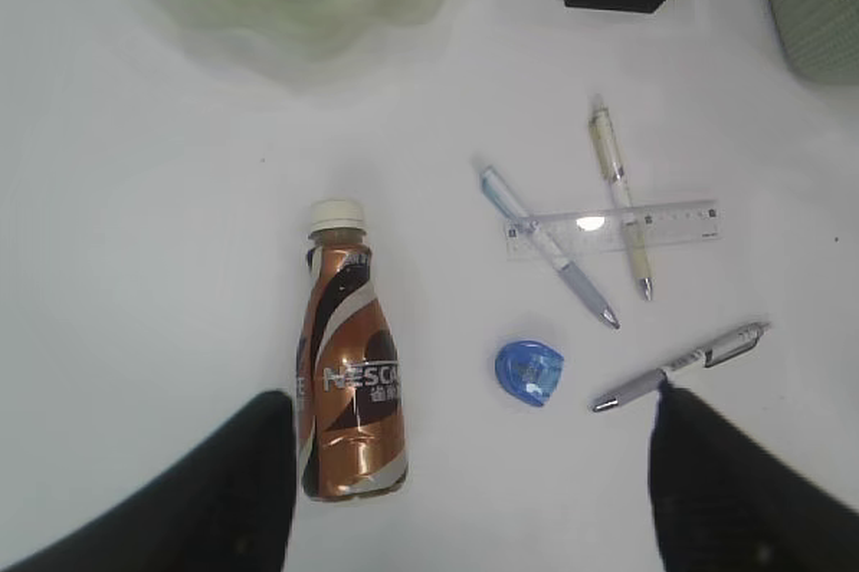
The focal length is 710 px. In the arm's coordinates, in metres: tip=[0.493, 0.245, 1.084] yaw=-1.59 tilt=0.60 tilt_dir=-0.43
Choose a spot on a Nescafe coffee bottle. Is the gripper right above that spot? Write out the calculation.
Nescafe coffee bottle: pixel (351, 362)
Spot straight below the gripper: (333, 396)
Gap right in the picture ≈ 0.009 m
Gap up in the picture ≈ 0.017 m
Picture right, in the arm's axes = (cos(yaw), sin(yaw)) = (cos(-1.59), sin(-1.59)) = (-0.019, -1.000)
Picture up, in the arm's axes = (-sin(yaw), cos(yaw)) = (1.000, -0.019)
Move = gap right × picture right + gap up × picture up = 0.009 × (-0.019, -1.000) + 0.017 × (1.000, -0.019) = (0.017, -0.009) m
New position = tip + move = (0.493, 0.245) + (0.017, -0.009) = (0.510, 0.236) m
Length of the move = √(0.017² + (-0.009)²) = 0.019 m
Lined up (within 0.02 m)? 0.019 < 0.02, so yes
